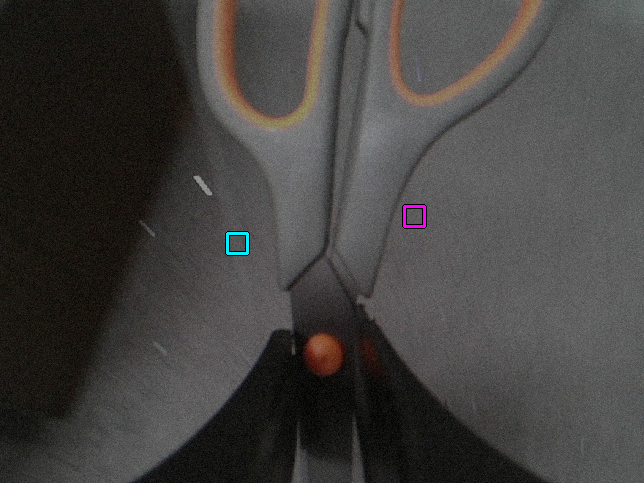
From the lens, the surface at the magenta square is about 419mm away.
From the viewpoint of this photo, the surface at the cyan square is 394mm away.
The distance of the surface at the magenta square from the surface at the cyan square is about 149mm.
